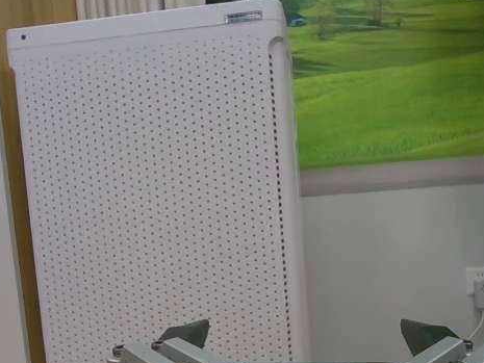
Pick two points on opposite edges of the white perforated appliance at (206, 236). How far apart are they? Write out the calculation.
Real size ≈ 55.9 cm
Edges: (35, 257), (299, 226)
Size in pixels = √((299 - 35)² + (257 - 226)²) = 266 px
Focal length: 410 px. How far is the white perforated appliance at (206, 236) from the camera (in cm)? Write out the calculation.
Distance = focal length · real size / size in pixels = 410 · 55.9 / 266 = 86.2 cm
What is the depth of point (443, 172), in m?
1.255
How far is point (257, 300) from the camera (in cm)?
80.8
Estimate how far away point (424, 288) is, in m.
1.294
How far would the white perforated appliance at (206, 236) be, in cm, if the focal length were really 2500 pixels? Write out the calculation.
Distance = focal length · real size / size in pixels = 2500 · 55.9 / 266 = 525.4 cm
